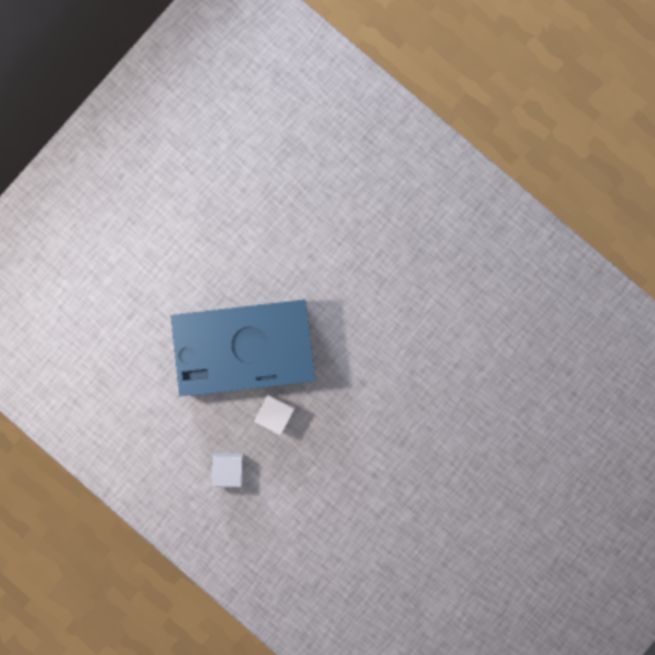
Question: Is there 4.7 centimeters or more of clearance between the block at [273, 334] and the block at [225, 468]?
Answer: yes

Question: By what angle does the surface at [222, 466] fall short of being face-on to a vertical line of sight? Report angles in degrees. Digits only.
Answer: 0

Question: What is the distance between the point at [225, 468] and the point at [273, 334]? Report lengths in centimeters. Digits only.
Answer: 19.5

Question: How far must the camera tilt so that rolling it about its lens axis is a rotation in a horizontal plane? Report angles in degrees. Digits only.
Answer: 3

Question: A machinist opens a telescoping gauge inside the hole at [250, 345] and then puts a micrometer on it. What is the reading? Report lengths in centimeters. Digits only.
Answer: 5.1

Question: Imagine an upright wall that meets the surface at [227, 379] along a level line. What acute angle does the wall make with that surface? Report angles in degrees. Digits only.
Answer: 90

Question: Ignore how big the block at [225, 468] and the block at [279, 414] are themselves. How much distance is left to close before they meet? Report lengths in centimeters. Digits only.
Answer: 5.1

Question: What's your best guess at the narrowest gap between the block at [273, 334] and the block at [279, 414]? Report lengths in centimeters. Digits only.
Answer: 1.3

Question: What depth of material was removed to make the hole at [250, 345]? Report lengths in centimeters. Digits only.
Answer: 0.7

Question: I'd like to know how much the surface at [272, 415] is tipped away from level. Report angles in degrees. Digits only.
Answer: 0

